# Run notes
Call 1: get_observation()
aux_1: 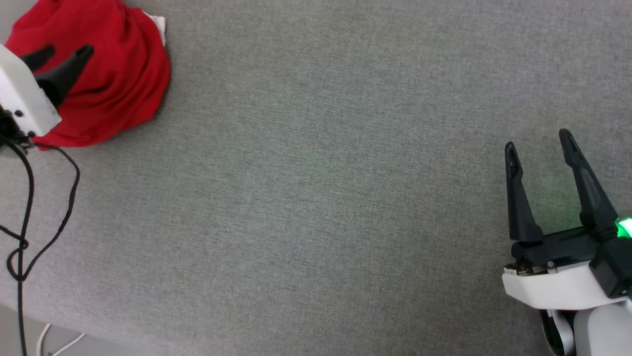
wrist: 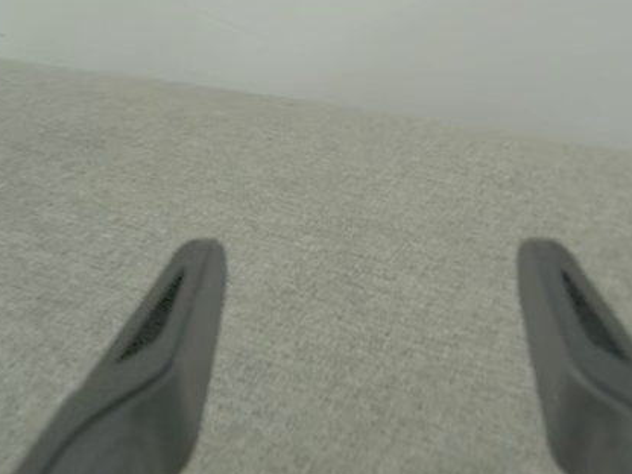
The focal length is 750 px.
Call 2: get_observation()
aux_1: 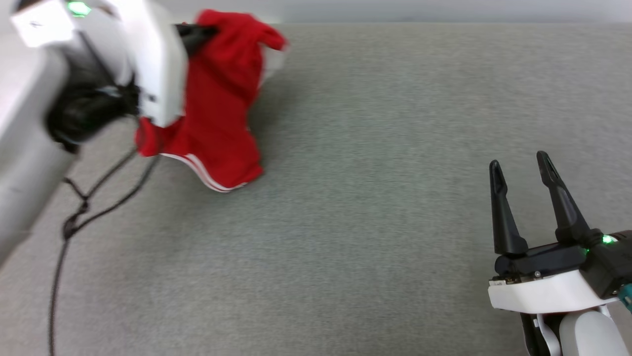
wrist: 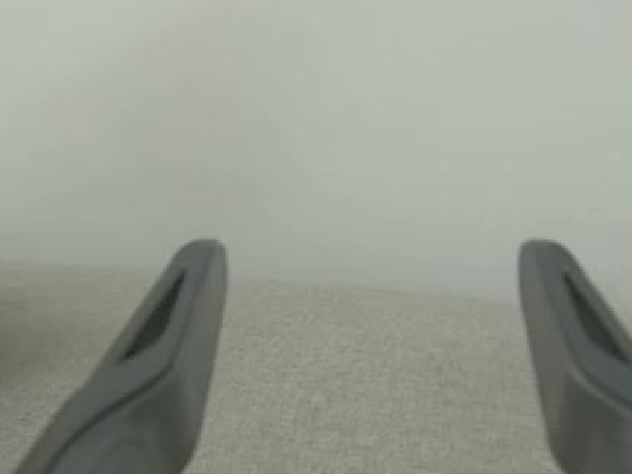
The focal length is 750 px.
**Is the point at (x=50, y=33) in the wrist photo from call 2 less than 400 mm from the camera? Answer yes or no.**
no

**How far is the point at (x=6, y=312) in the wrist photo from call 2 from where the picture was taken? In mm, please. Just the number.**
425

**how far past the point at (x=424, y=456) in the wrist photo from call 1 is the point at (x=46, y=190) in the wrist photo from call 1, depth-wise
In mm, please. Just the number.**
121

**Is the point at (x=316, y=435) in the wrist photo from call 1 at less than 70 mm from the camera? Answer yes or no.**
no

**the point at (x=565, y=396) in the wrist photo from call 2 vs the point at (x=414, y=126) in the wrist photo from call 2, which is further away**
point at (x=414, y=126) in the wrist photo from call 2

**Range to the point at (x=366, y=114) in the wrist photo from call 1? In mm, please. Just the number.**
340

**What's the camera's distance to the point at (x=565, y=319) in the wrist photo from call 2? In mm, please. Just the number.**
87

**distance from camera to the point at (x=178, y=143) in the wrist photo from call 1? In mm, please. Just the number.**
313

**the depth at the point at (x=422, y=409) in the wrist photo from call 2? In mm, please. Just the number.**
313

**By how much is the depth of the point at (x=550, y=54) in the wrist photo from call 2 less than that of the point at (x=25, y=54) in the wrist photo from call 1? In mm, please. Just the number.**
241

